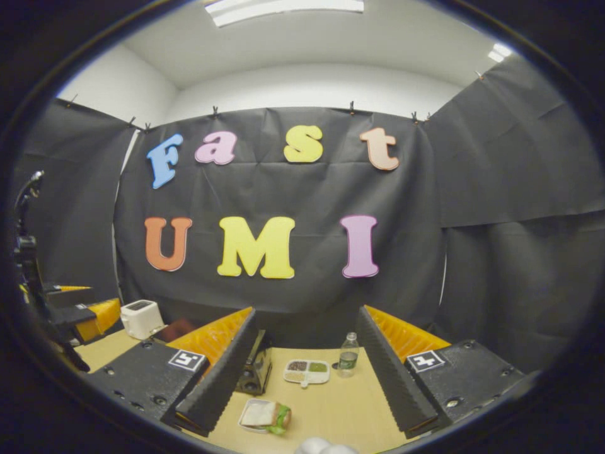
1. Tell me: pixel (x=246, y=84) or pixel (x=191, y=258), which is nearer the camera?
Pixel (x=191, y=258).
2. State how much farther from the camera pixel (x=215, y=89) is than pixel (x=283, y=304). Give it in metres.
About 0.232 m.
3. For this image, determine the depth of pixel (x=325, y=239). Give it in metres.
About 0.844 m.
4. Find the real distance, not the image one, between pixel (x=249, y=282) and pixel (x=283, y=304). Give it in metres.
About 0.186 m.
5. Can you estimate how far pixel (x=191, y=258) is from pixel (x=246, y=84) in metres?
About 1.350 m.
6. Between pixel (x=180, y=121) and pixel (x=215, y=89), how far is it in metres?
About 0.426 m.
7. Estimate how far from the lens pixel (x=249, y=282) is. Give it in metres.
About 0.836 m.
8. Tell me the distance from the viewpoint to pixel (x=180, y=121). Give it in metres.
About 0.930 m.
